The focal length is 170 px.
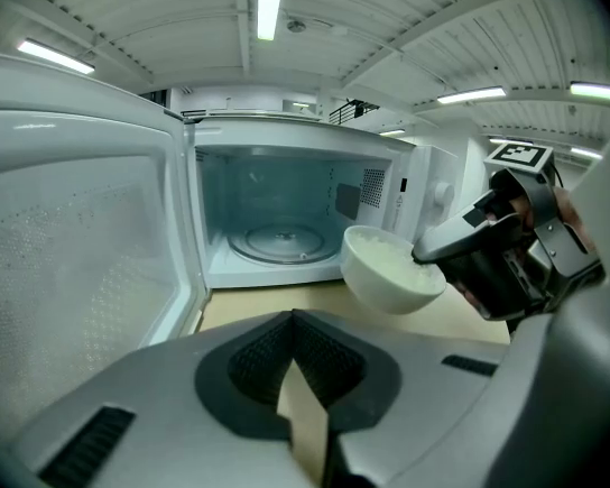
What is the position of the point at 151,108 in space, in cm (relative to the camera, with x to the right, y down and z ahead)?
(-12.5, -11.0, 8.1)

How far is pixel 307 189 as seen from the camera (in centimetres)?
47.5

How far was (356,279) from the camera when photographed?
13.5 centimetres

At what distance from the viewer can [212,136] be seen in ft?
0.522

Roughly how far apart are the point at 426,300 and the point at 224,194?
0.452m

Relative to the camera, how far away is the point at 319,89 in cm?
264.1

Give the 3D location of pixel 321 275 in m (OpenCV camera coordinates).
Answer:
(0.028, 0.054, 0.292)

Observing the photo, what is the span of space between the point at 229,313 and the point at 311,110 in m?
8.237

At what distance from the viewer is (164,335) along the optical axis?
0.127 meters

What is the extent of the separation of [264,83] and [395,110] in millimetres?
3068

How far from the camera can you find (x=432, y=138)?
3.697m

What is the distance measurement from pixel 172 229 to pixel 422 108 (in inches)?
205.58

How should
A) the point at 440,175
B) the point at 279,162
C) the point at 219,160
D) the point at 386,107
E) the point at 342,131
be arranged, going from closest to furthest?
the point at 342,131 < the point at 440,175 < the point at 219,160 < the point at 279,162 < the point at 386,107

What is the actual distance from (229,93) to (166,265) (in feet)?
26.831

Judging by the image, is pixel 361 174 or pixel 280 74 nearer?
pixel 361 174

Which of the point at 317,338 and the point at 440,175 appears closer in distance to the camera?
the point at 317,338

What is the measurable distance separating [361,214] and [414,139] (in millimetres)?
5936

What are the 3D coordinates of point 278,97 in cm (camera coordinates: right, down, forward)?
(-99.7, -612.8, 553.4)

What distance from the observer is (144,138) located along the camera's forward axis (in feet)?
0.280

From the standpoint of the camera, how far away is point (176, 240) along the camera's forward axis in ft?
0.522

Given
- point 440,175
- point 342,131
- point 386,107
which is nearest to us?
point 342,131

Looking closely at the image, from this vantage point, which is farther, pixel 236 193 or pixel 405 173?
pixel 236 193

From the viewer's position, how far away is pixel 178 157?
13.9 centimetres
